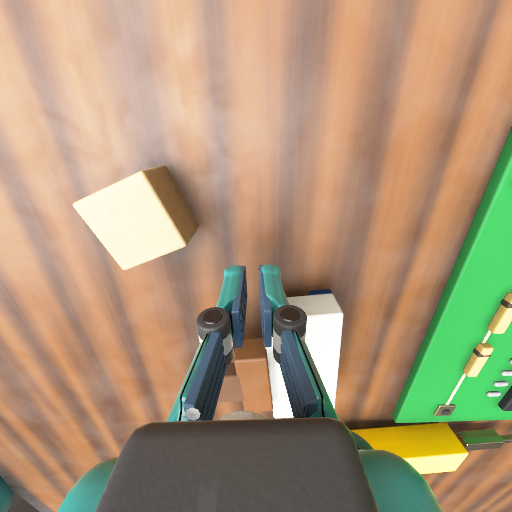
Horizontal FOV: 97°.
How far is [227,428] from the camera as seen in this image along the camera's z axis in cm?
3.1

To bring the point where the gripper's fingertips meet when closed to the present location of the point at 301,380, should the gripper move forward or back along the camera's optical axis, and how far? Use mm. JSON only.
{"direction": "back", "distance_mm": 62}

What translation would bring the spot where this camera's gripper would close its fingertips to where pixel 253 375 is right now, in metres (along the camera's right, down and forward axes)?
(0.000, 0.072, 0.044)

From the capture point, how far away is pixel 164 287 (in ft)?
0.65

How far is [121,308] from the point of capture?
0.681ft

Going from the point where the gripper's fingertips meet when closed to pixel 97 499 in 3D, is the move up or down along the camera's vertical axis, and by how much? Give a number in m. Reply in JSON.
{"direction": "down", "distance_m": 0.020}

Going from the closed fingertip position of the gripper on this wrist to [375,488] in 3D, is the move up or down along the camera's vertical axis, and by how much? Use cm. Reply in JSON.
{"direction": "down", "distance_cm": 1.8}

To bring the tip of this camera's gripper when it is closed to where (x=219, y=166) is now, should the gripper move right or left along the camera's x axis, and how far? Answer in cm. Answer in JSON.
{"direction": "left", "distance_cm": 2.3}

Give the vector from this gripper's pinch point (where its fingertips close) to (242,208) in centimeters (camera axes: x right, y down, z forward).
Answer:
(-0.8, -5.8, 3.2)

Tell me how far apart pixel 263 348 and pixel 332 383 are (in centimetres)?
7.6

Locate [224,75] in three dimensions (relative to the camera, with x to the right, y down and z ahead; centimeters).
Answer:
(-1.8, -10.5, 13.1)

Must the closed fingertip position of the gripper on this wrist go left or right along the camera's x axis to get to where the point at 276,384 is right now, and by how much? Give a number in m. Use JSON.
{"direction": "right", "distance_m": 0.020}

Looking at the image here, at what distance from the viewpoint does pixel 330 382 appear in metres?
0.20

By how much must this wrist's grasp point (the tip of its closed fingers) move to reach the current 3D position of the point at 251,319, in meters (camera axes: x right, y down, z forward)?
(-0.002, 0.038, 0.081)

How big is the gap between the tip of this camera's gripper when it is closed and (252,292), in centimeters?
6.7

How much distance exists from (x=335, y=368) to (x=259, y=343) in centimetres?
6.9

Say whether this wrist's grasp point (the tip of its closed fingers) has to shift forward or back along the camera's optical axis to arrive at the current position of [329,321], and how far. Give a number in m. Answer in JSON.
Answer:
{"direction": "forward", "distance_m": 0.031}

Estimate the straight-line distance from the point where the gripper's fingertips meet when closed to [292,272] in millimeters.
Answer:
67

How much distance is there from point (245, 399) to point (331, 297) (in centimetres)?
11.5

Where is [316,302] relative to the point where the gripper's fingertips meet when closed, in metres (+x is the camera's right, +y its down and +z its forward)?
(0.050, 0.014, 0.042)
